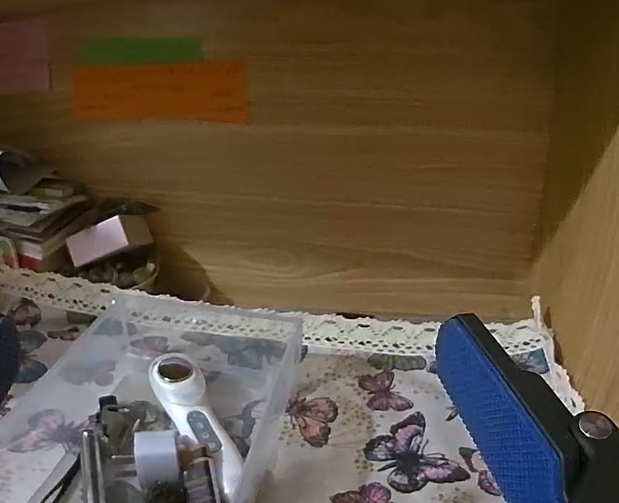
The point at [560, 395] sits 37.7 centimetres from the camera.
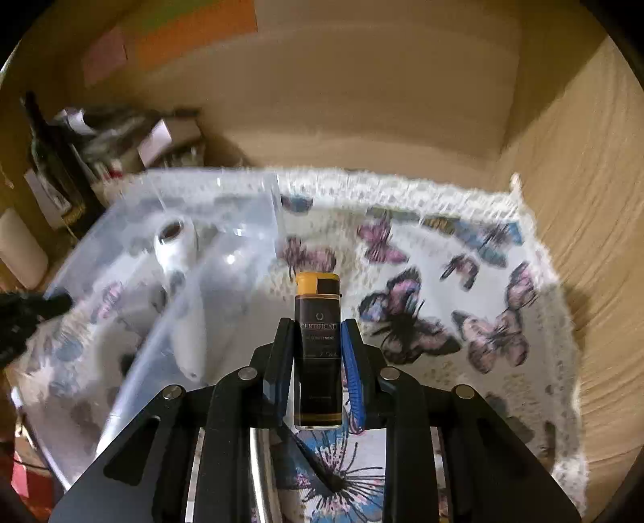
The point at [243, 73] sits 23.8 centimetres from the camera.
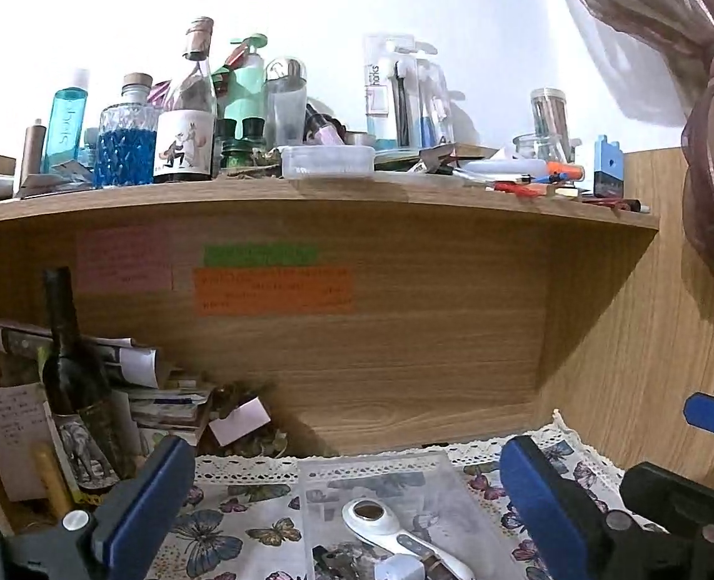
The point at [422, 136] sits 45.8 centimetres from the camera.
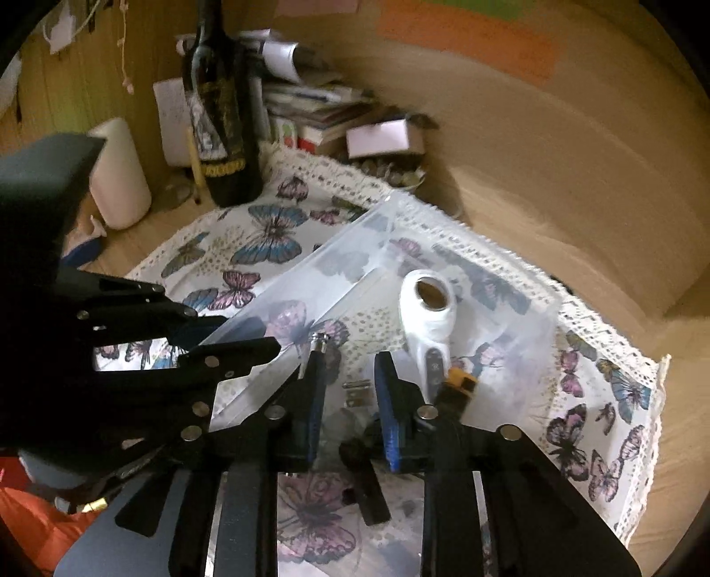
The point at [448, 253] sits 27.2 centimetres from the camera.
